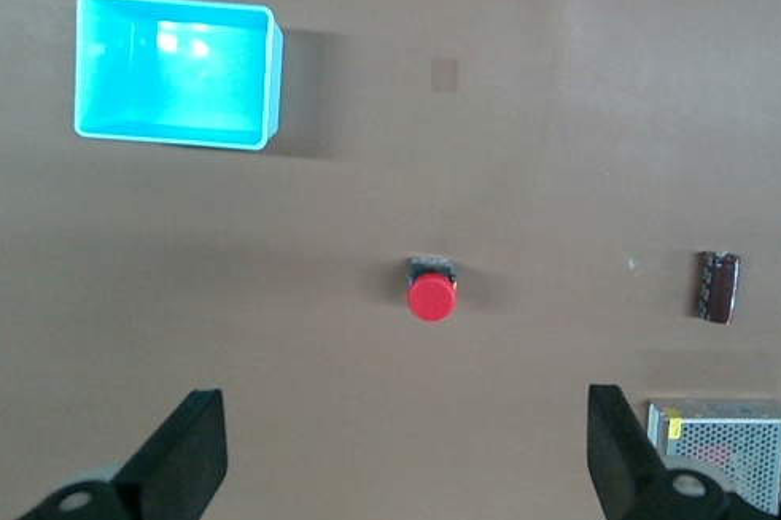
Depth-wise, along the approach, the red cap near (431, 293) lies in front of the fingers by 12.5 inches.
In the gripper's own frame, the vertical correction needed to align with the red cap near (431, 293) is 2.5 inches down.
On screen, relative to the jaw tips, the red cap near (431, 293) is higher.
